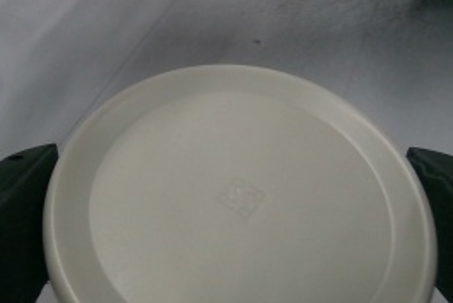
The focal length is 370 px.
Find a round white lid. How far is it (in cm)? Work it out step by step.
Position in the image: (240, 245)
Opposite edges: (45, 233), (433, 233)
Apparent size = 433 - 45 = 388 px
Actual size: about 7.7 cm
Depth = focal length * actual size / apparent size = 370 * 7.7 / 388 = 7.3 cm
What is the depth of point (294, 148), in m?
0.085
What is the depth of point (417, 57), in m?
0.163
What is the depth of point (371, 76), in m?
0.156
